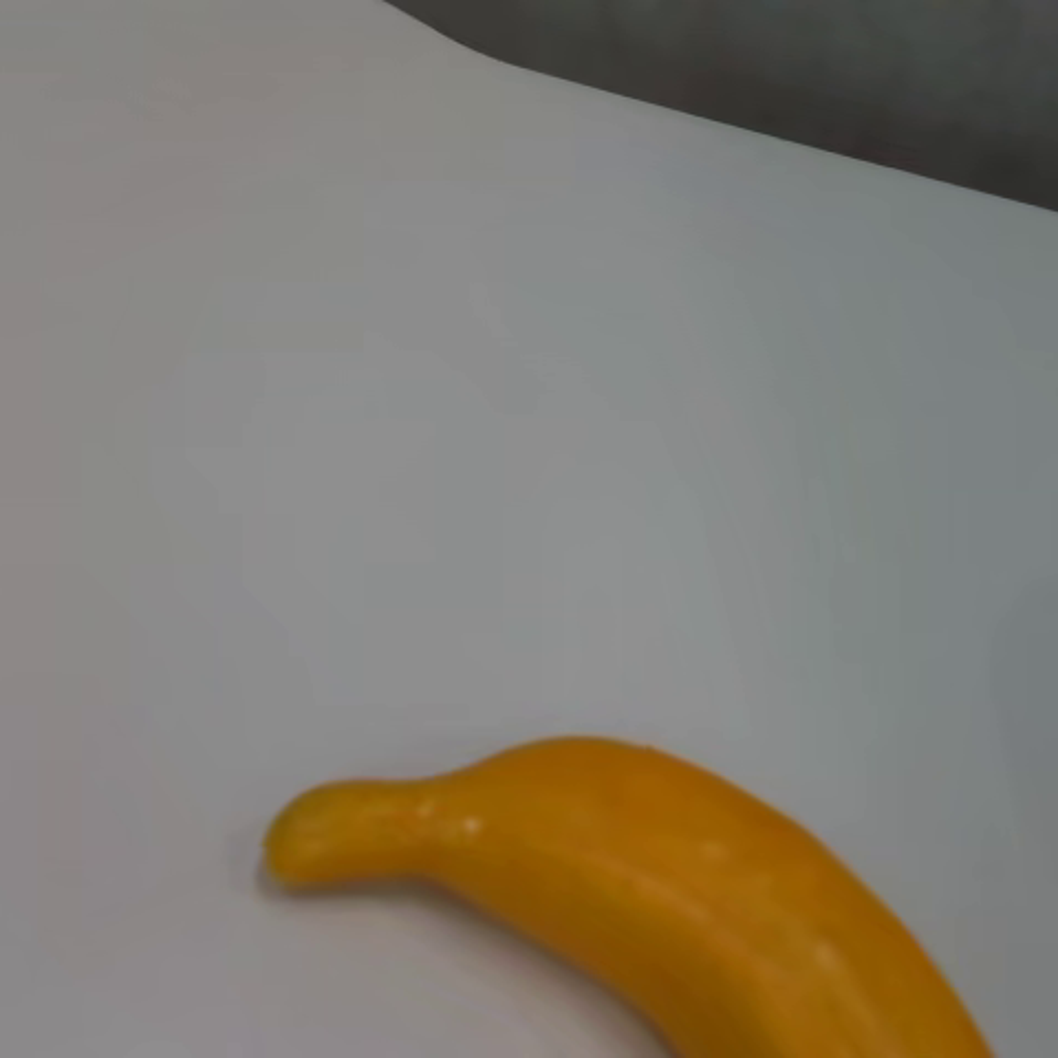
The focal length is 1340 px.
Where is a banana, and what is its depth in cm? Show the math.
Location: (668, 891)
Opposite edges: (611, 986), (704, 769)
Apparent size = √((704 − 611)² + (986 − 769)²) = 236 px
Actual size ≈ 3.9 cm
Distance = focal length × actual size / apparent size = 1340 × 3.9 / 236 = 22.1 cm
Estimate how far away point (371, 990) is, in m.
0.221
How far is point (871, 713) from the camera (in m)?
0.298
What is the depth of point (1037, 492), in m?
0.377
